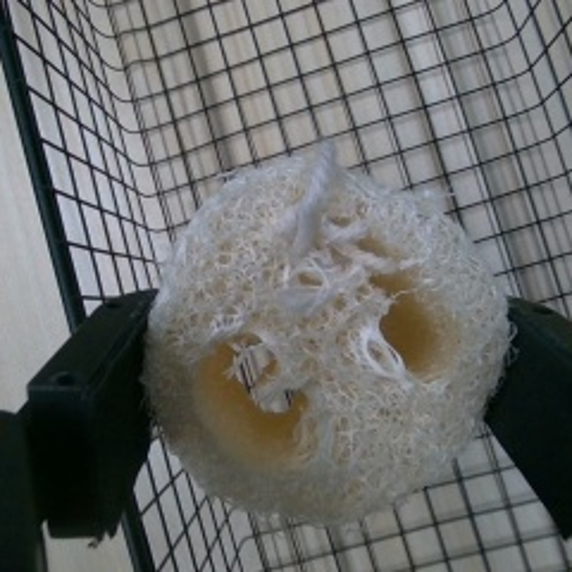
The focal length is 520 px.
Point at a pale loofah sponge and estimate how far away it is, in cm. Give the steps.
Position in the image: (327, 339)
Edges: (163, 274), (480, 412)
Apparent span = sqrt((480 - 163)^2 + (412 - 274)^2) = 346 px
Actual span ≈ 4.9 cm
Depth = focal length * actual span / apparent span = 520 * 4.9 / 346 = 7.4 cm
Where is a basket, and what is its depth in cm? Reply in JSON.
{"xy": [537, 106], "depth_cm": 18.1}
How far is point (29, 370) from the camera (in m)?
0.20
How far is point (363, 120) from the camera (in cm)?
19.0
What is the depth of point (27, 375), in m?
0.20
